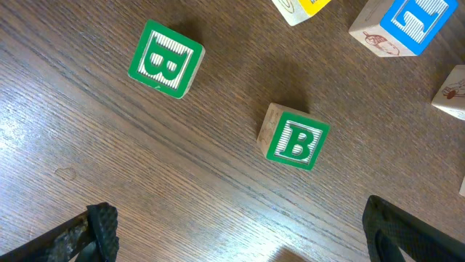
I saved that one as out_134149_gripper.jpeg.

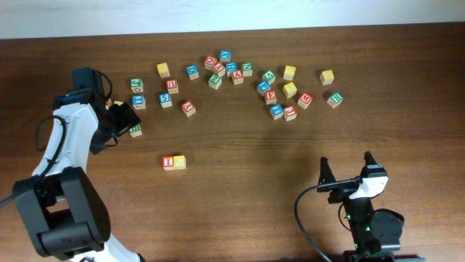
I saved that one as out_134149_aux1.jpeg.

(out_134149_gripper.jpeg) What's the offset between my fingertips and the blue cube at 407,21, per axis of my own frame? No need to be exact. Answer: Right by 91 millimetres, up by 70 millimetres, forward by 64 millimetres.
